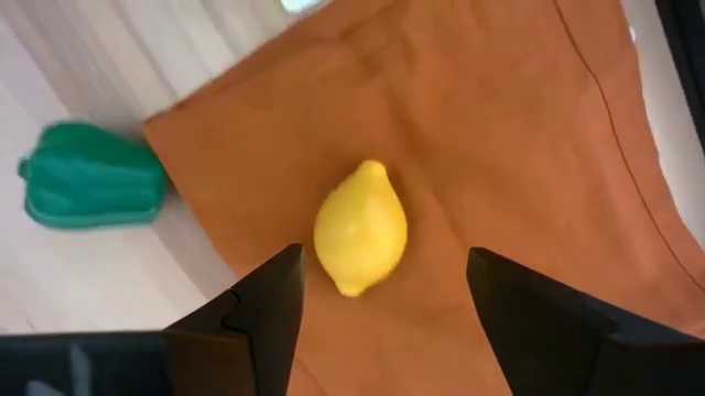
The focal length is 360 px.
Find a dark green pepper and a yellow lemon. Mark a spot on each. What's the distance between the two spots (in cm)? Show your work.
Dark green pepper: pixel (94, 189), depth ~ 15.3 cm
Yellow lemon: pixel (360, 242), depth ~ 16.1 cm
Offset across the image ~ 11.8 cm
Depth offset = 16.1 - 15.3 = 0.8 cm
Straight-line distance = sqrt(offset across the image**2 + depth offset**2) = sqrt(11.8**2 + 0.8**2) = 11.8 cm
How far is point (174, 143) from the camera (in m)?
0.175
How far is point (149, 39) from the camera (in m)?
0.177
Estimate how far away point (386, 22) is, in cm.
17.1
